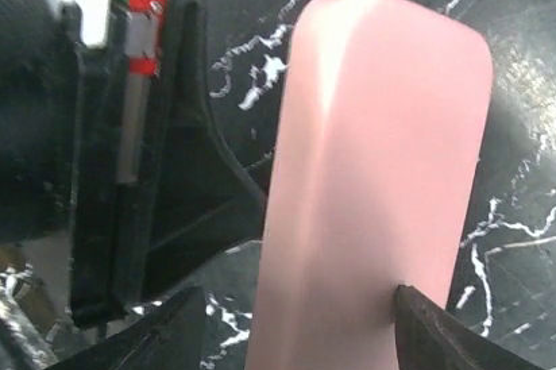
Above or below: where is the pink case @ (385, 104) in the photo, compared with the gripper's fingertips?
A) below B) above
B)
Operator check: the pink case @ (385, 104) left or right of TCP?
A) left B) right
B)
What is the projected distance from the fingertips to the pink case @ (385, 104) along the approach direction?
2.7 cm
